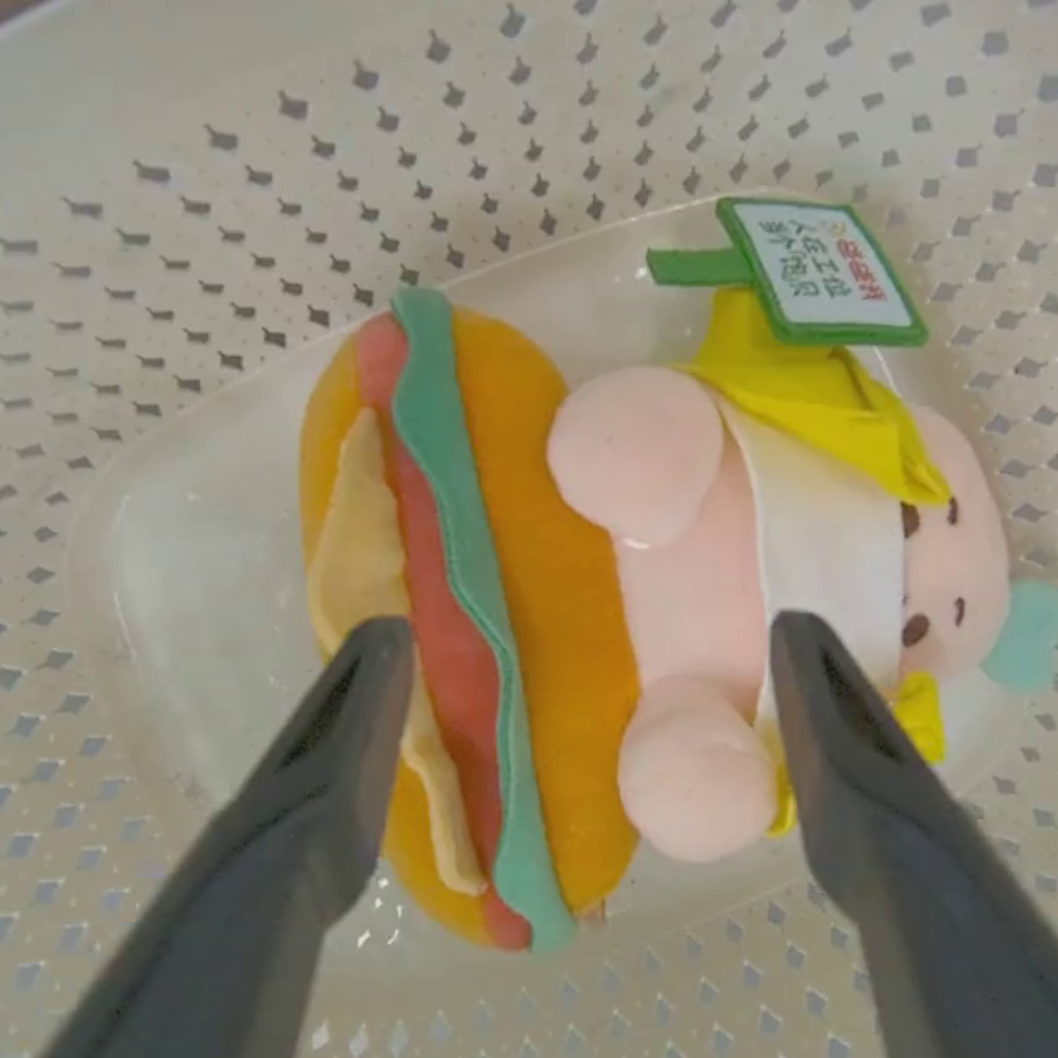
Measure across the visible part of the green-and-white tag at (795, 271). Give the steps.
True size ≈ 5.9 cm
Opposite edges: (646, 260), (901, 280)
Size in pixels = √((901 - 646)² + (280 - 260)²) = 256 px
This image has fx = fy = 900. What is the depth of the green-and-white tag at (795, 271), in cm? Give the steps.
Depth = focal length × true size / size in pixels = 900 × 5.9 / 256 = 20.7 cm
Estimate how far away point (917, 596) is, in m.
0.20
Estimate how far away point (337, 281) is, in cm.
20.9
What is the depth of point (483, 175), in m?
0.18
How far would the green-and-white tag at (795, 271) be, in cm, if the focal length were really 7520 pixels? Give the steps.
Depth = focal length × true size / size in pixels = 7520 × 5.9 / 256 = 173.3 cm
